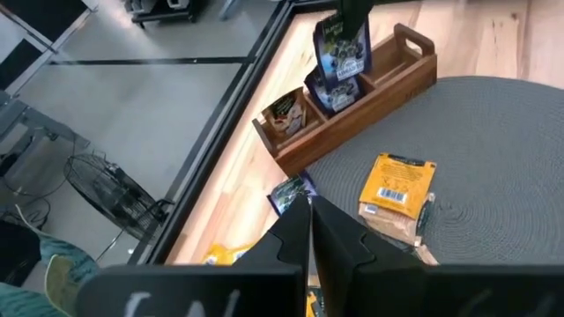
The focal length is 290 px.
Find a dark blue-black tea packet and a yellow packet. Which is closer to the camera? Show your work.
Dark blue-black tea packet: at (344, 55), depth ≈ 29.0 cm
Yellow packet: at (398, 183), depth ≈ 32.7 cm
Compare the depths: 29.0 < 32.7
Closer to the camera: dark blue-black tea packet
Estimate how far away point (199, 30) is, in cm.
261.7
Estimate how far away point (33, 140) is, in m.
2.189
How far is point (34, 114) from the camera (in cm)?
204.8
